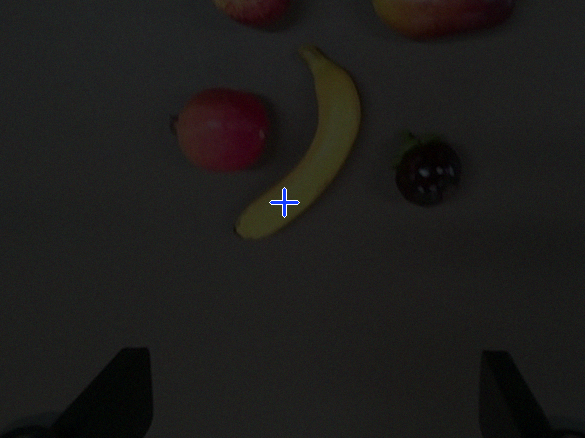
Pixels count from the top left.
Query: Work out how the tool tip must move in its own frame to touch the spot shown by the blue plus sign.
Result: The move is 51 millimetres left, 1 millimetre up and 349 millimetres forward.
